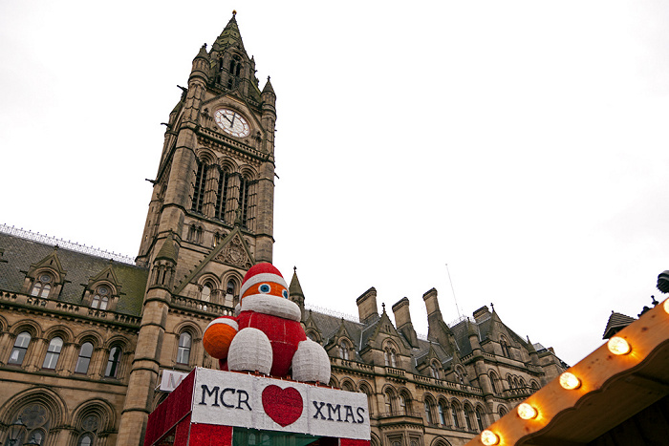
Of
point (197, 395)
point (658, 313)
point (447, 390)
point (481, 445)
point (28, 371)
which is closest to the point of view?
point (658, 313)

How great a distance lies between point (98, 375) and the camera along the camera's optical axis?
65.1ft

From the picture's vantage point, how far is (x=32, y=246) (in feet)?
84.1

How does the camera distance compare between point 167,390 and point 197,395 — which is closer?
point 197,395

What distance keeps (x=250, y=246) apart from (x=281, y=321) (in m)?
14.9

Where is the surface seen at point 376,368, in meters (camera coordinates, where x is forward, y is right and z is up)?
(28.89, 2.74, -9.59)

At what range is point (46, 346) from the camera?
19.6 m

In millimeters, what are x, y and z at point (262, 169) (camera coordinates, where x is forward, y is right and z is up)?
(34719, -5723, 4245)

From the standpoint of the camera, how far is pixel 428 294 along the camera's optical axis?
4453 cm

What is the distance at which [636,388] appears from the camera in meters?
5.35

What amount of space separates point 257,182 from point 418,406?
780 inches

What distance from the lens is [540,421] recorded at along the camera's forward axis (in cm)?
528

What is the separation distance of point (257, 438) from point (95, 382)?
10.3 m

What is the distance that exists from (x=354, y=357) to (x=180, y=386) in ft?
56.8

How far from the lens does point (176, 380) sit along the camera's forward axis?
20.0 metres

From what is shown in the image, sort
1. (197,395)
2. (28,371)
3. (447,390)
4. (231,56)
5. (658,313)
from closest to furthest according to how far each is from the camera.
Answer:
(658,313) < (197,395) < (28,371) < (447,390) < (231,56)

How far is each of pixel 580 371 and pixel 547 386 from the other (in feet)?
1.43

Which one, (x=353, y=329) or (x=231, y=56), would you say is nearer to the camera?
(x=353, y=329)

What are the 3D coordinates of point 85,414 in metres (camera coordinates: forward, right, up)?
(18.92, -10.76, -8.30)

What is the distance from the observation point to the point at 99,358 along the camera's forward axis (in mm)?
20328

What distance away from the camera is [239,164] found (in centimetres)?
3384

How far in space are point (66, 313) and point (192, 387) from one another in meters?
11.2
